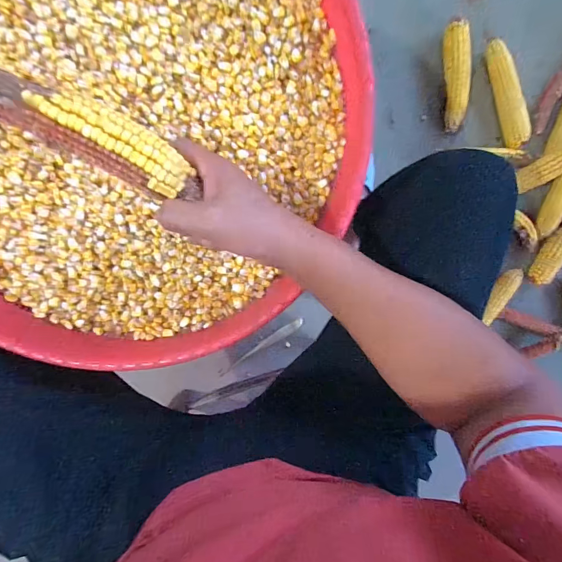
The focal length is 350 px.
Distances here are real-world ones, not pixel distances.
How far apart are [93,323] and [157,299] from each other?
73 millimetres

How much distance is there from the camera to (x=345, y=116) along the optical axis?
0.34 m

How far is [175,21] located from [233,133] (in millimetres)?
117

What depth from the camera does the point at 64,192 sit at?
1.227 feet

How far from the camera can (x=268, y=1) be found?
1.096 feet

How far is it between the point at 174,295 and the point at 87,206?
0.12 meters

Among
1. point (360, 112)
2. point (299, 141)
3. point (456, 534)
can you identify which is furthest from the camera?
point (299, 141)

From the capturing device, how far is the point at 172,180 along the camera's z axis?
0.877 feet

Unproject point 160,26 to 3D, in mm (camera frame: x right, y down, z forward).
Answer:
(-110, -239, 356)

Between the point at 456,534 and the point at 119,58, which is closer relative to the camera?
the point at 456,534

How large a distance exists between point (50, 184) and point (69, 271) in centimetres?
8.7

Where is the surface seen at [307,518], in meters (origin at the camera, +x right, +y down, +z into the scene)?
(0.019, 0.166, 0.240)

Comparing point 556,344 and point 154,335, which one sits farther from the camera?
point 556,344

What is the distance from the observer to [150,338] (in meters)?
0.38

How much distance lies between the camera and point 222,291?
1.229ft

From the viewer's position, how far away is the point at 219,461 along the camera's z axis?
0.44 metres

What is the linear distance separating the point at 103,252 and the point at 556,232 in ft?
2.75

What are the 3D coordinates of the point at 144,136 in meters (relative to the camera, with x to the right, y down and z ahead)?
(-0.093, -0.100, 0.261)

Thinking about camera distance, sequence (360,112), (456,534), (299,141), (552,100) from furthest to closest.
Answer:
(552,100)
(299,141)
(360,112)
(456,534)

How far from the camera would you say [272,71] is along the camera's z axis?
0.35m

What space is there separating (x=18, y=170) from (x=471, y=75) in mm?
769

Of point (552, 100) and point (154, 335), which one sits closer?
point (154, 335)

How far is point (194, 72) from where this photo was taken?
1.176 ft
